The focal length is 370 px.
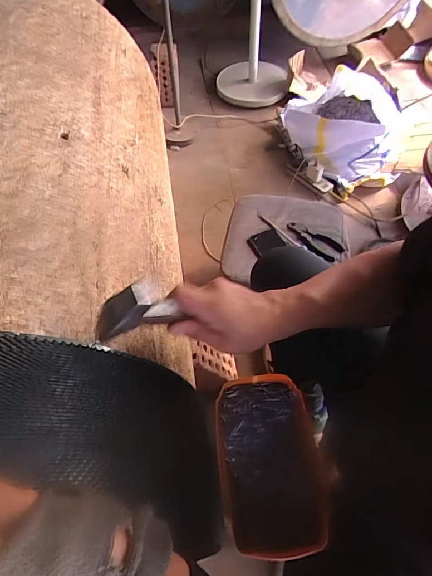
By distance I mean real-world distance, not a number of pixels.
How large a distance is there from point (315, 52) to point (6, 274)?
1657 mm

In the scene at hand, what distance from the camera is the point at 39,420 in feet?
0.983

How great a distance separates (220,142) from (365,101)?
1.762ft

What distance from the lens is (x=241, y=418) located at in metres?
0.516

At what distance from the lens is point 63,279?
384 millimetres

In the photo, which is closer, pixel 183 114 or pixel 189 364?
pixel 189 364

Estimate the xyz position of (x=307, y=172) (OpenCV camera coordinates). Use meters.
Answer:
(0.308, -0.390, 1.248)

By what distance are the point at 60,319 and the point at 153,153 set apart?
0.425 metres

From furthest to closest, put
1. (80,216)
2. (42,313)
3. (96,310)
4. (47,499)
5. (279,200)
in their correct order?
1. (279,200)
2. (80,216)
3. (96,310)
4. (42,313)
5. (47,499)

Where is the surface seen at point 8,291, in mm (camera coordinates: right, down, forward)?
(-194, 3, 344)

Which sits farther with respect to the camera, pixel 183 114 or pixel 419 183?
pixel 183 114

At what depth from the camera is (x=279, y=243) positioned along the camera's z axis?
35.16 inches

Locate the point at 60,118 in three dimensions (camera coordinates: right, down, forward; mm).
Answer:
(-213, -233, 508)

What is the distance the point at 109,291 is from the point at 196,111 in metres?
1.346

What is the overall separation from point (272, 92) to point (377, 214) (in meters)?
0.704

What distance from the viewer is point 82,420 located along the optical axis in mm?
323

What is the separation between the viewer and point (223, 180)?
129.7 centimetres

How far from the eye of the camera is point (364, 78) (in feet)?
4.032

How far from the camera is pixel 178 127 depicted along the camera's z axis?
141.4 centimetres

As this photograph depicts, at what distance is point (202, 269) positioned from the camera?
110.3 cm

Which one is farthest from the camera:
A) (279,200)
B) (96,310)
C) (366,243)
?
(366,243)

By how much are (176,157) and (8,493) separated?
1306mm

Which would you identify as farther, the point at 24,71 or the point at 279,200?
the point at 279,200
